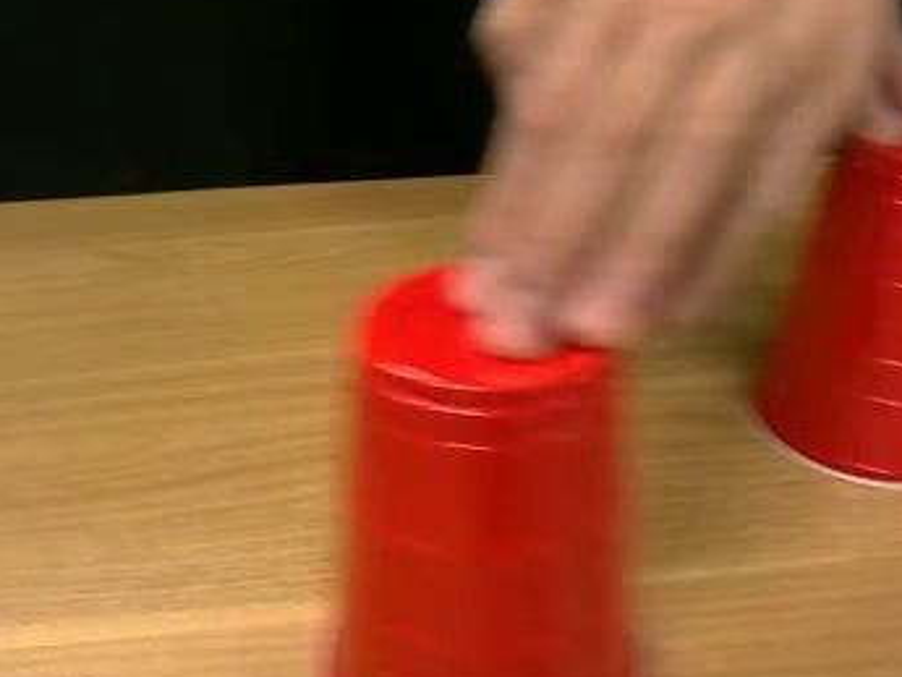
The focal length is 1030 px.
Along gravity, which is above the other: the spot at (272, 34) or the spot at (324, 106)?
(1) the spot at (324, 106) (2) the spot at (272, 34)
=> 2
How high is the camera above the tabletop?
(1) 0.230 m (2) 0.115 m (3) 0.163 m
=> 1
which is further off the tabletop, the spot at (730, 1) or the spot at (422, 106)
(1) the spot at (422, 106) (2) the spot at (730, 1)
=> 2
